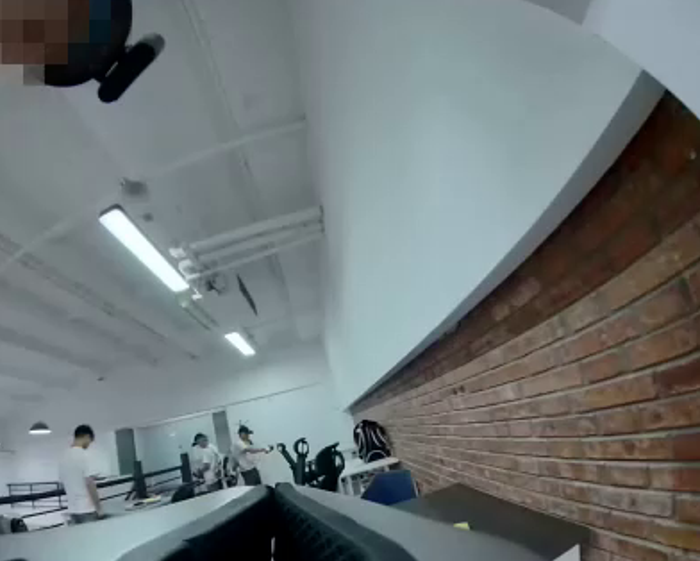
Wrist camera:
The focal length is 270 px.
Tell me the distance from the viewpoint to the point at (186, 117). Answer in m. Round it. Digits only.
1.7
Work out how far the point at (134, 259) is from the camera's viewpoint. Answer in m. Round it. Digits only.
2.5
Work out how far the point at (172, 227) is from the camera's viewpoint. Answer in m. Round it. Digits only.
2.3
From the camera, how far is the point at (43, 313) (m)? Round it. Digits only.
2.2
